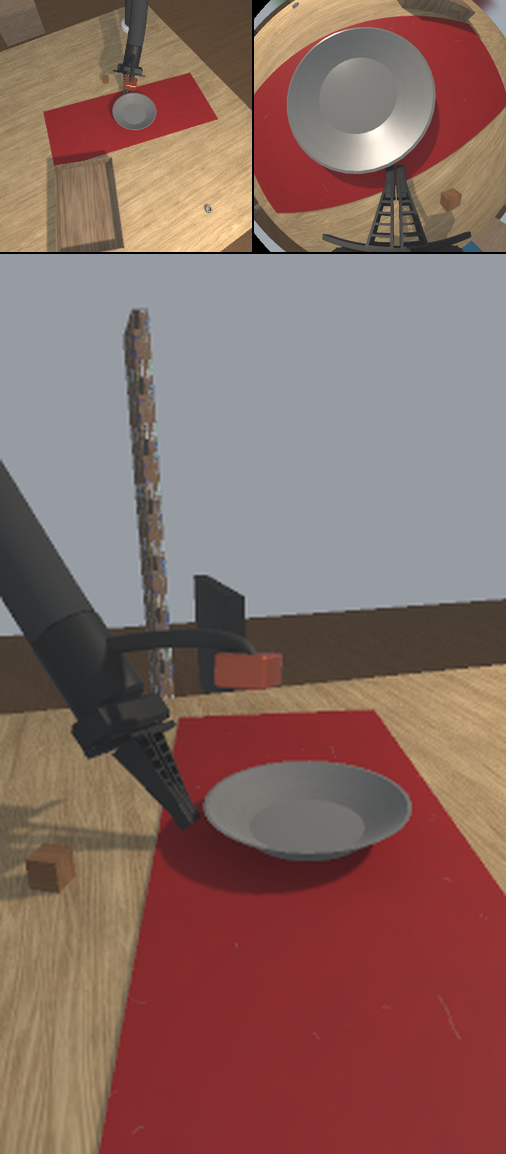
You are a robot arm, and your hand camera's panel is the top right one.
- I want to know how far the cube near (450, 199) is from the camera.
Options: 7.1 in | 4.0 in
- 4.0 in
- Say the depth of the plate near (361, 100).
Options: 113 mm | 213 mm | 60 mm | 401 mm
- 113 mm
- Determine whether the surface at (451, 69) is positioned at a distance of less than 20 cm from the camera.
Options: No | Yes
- Yes
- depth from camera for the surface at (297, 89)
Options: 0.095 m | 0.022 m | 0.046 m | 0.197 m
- 0.095 m
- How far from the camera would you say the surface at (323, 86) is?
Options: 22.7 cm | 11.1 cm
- 11.1 cm
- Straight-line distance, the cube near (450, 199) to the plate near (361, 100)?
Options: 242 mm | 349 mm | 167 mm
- 167 mm
